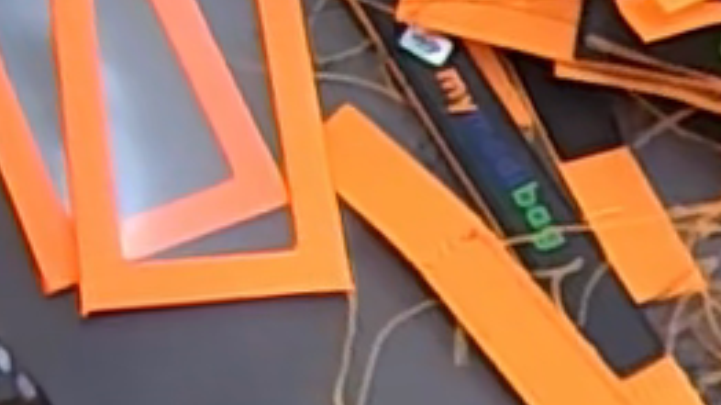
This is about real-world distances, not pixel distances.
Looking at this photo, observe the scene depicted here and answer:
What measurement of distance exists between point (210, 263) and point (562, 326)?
0.275 feet

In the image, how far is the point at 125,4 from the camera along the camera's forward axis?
39.0 cm

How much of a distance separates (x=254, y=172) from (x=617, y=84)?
9.3cm

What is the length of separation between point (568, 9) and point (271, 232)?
0.092 m

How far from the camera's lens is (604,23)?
38.7cm

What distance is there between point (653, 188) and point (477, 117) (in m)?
0.048

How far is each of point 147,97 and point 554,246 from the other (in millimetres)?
106

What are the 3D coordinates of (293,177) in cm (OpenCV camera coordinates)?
(-1.6, -0.6, 37.6)

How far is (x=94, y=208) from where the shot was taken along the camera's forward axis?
0.363 m

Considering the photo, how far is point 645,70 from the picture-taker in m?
0.389

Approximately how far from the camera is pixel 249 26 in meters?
0.397

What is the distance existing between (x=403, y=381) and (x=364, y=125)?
0.068 meters

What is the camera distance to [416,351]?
36.5 centimetres

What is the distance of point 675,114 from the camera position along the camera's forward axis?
0.396 m

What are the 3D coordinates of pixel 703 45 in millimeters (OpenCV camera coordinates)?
(83, -38, 386)

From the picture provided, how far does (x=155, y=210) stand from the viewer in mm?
364

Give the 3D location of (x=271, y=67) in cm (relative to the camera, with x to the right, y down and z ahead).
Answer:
(-2.3, -3.4, 39.3)

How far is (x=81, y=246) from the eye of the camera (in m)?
0.358
